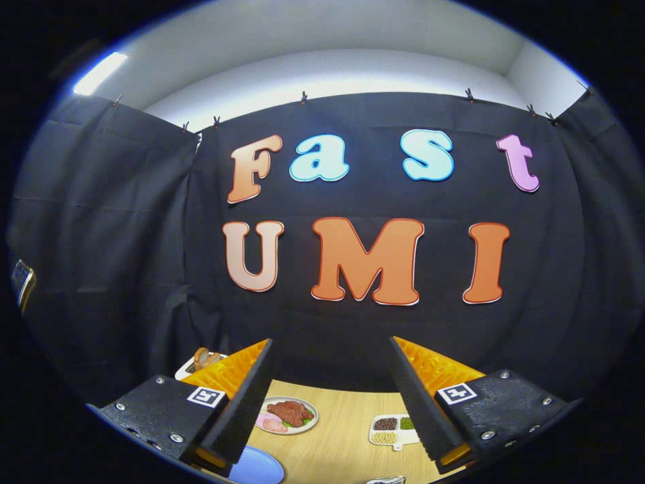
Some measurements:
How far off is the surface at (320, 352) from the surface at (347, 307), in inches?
9.2 inches
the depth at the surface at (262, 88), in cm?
91.2 centimetres
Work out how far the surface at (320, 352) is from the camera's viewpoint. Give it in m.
0.729 metres
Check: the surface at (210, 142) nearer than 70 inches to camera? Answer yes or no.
yes
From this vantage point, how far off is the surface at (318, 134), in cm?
77.3 centimetres
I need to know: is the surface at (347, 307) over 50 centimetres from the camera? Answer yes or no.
yes
